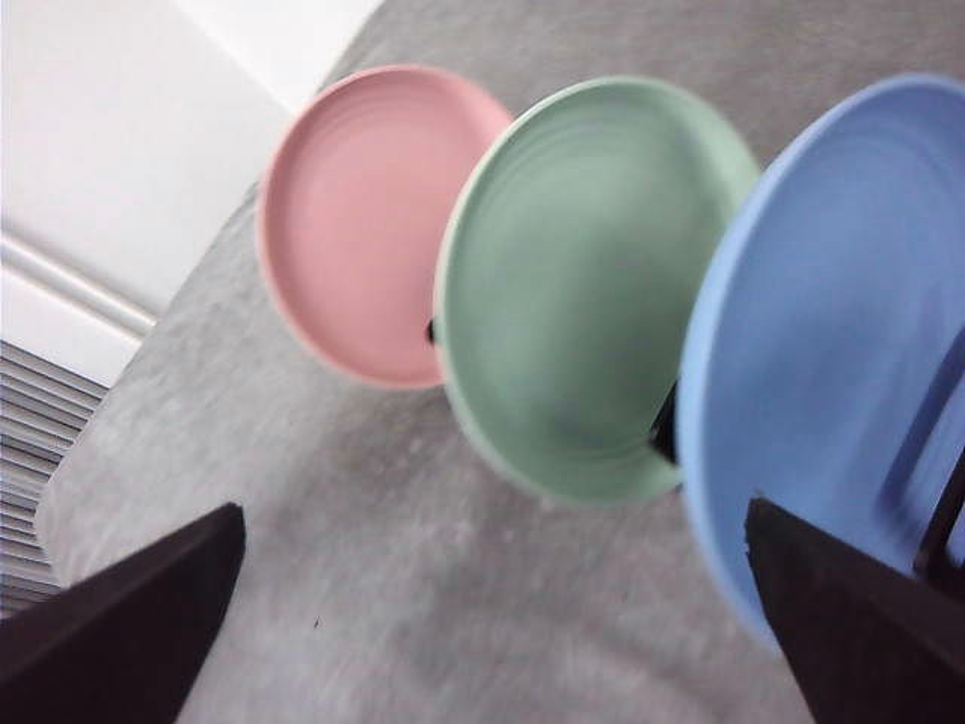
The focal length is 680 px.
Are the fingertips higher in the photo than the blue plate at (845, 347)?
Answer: No
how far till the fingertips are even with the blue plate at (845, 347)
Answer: 5.5 inches
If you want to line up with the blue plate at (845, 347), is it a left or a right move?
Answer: Right
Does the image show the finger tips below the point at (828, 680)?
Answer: No
